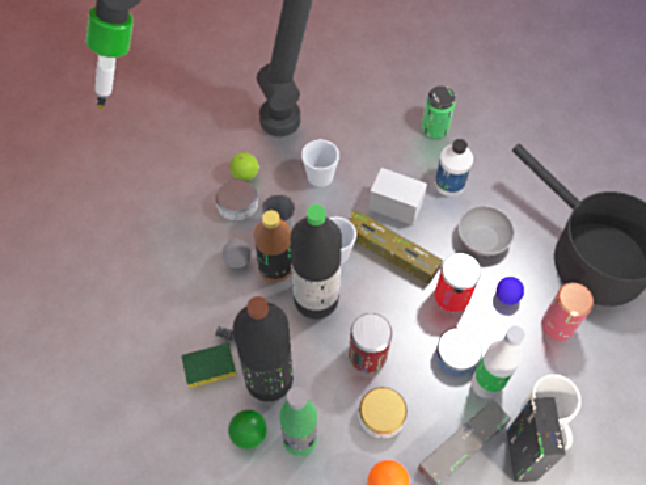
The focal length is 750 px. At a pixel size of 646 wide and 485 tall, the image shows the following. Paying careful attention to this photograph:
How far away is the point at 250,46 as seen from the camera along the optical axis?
179.7cm

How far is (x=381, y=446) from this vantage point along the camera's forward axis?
1.316 m

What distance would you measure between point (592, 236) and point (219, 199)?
77.5 cm

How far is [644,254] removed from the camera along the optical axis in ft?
4.947

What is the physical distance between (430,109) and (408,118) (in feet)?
0.362

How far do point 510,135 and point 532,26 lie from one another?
359 millimetres

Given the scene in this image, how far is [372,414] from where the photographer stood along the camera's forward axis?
4.292ft

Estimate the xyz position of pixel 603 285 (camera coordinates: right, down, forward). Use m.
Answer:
(0.529, 0.080, 1.387)

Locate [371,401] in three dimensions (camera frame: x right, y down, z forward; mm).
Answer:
(86, 281, 1320)

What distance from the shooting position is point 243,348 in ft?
3.803

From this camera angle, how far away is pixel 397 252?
1.469 m

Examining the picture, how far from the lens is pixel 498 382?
1.280 metres

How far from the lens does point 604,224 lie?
1.545 metres

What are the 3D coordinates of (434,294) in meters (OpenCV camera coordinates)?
(0.219, 0.101, 1.457)

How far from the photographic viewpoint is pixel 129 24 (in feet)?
4.182

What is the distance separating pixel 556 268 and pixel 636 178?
12.24 inches
